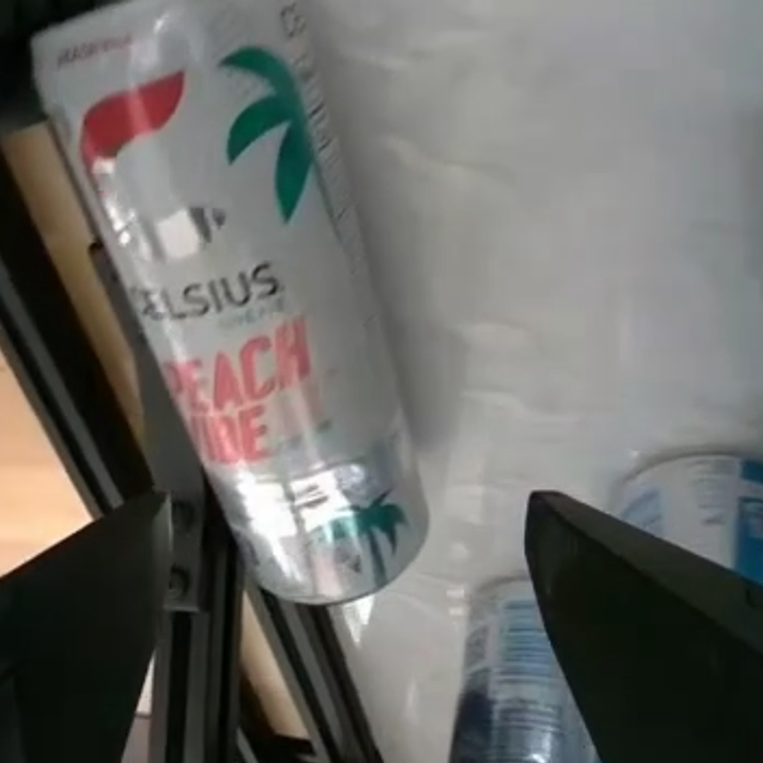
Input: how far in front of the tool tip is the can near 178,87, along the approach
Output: 4.6 centimeters
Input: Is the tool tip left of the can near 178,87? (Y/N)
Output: N
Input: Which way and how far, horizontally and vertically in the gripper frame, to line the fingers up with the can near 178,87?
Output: 2.9 centimeters left, then 6.5 centimeters up
